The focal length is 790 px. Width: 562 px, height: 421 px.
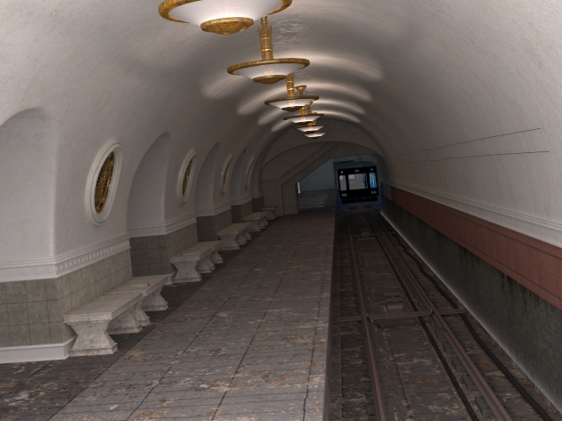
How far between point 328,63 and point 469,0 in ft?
27.3

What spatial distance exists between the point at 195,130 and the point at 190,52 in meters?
5.28

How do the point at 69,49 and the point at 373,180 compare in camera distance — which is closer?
the point at 69,49

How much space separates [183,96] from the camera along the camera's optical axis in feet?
42.6

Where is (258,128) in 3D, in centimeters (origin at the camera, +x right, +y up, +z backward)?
(-71, 260, -2498)

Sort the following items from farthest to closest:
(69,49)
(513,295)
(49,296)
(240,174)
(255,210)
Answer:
(255,210), (240,174), (513,295), (49,296), (69,49)

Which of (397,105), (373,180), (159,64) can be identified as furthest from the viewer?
(373,180)

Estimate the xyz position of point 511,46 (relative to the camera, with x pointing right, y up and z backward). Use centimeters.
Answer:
(200, 142, -688)

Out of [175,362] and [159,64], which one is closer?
[175,362]

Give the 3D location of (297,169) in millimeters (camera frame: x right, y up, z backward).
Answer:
(749, 1832, -35256)

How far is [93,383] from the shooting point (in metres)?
8.11

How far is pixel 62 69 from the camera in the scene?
7.74 m

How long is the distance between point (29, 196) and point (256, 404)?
160 inches

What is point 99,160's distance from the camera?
1038 cm

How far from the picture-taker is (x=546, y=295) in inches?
349

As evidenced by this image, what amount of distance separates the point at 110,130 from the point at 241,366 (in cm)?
398

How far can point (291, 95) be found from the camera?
14.3 metres

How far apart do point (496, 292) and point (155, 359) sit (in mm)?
5865

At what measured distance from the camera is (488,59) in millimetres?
7834

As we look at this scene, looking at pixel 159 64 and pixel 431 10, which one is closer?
pixel 431 10

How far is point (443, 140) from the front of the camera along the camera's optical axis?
14.3 meters

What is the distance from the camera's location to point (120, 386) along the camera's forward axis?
787 cm

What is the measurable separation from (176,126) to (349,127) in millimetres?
19858
